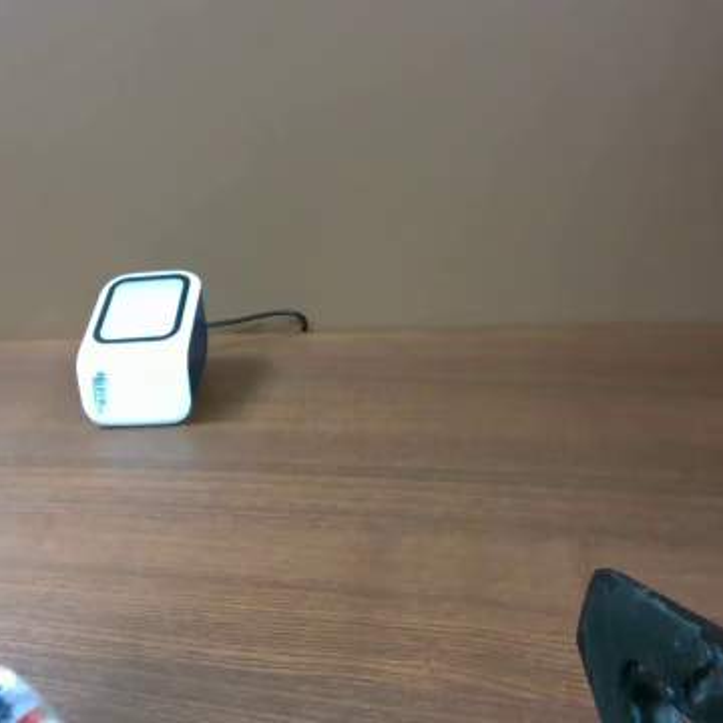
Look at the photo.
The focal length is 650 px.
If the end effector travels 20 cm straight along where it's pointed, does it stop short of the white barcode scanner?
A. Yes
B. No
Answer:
A.
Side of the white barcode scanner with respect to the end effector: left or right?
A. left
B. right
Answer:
A.
